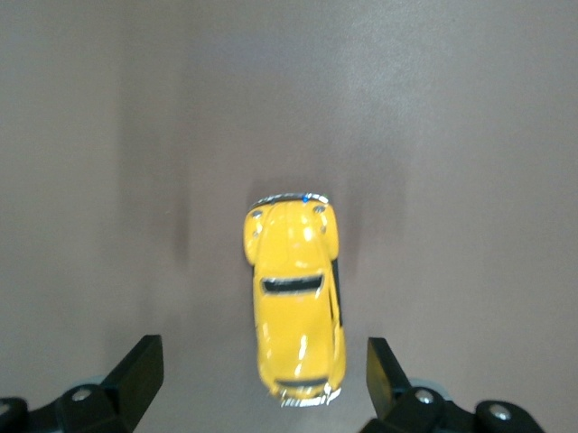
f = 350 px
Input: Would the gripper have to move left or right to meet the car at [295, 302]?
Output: right
